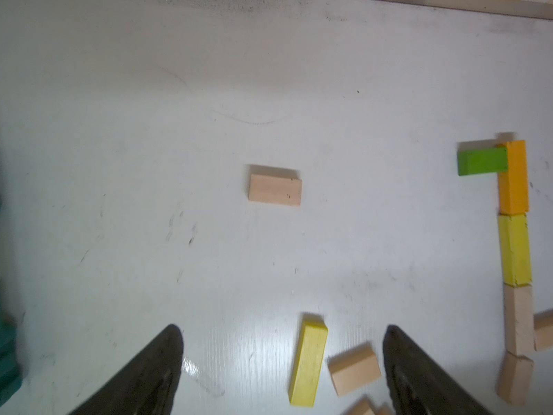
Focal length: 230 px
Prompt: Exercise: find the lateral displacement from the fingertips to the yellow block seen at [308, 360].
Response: 3.0 cm right

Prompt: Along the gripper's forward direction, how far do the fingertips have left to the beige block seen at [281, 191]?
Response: 17.3 cm

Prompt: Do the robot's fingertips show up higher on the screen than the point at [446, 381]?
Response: yes

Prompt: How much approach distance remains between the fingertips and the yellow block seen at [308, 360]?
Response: 10.0 cm

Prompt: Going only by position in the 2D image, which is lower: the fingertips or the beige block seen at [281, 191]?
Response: the fingertips

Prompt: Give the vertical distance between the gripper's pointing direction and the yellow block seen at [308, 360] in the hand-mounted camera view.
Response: 18.1 cm down

